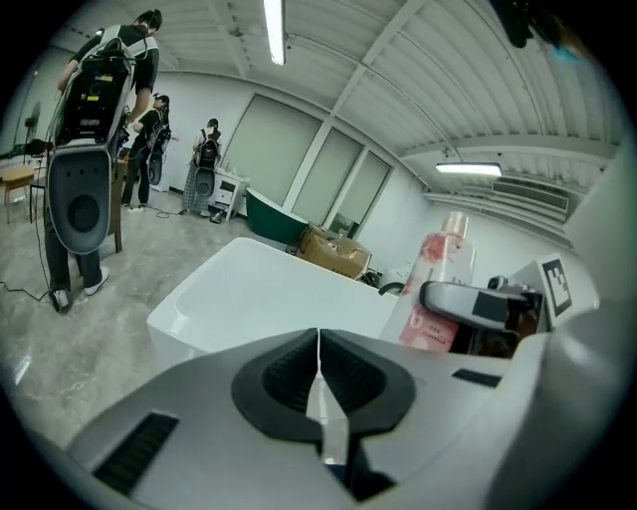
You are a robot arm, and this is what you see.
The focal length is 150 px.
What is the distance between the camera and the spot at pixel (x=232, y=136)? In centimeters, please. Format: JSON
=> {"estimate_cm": 251.7}
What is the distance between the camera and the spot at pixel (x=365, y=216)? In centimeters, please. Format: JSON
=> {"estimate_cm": 362.6}
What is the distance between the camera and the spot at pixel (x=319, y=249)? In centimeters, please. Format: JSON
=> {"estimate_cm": 208.6}
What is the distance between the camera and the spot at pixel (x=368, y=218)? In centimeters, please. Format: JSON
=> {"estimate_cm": 355.9}
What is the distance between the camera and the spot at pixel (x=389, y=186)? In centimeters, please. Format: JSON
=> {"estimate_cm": 332.2}
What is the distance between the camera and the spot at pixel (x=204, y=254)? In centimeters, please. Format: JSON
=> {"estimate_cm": 147.4}
